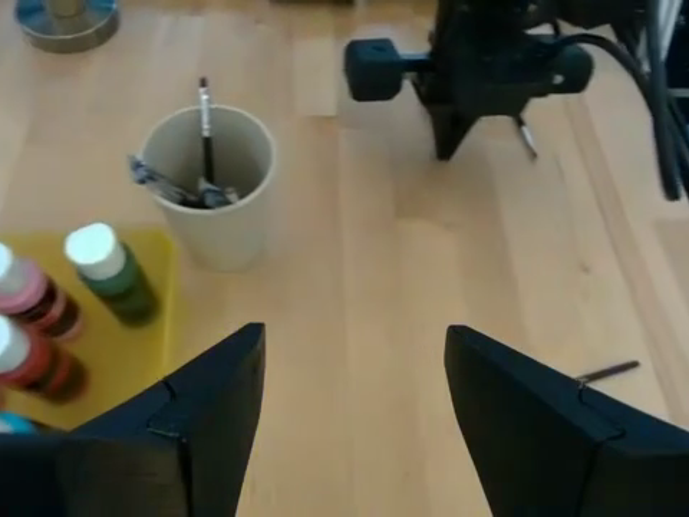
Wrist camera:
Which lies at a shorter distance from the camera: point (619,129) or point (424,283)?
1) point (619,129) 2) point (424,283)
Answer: 2) point (424,283)
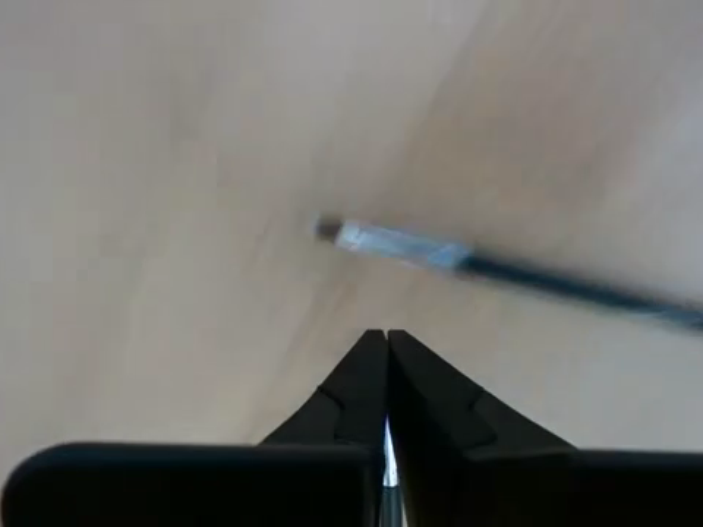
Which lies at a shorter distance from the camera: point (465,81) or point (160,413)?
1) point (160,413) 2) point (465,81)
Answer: 2) point (465,81)
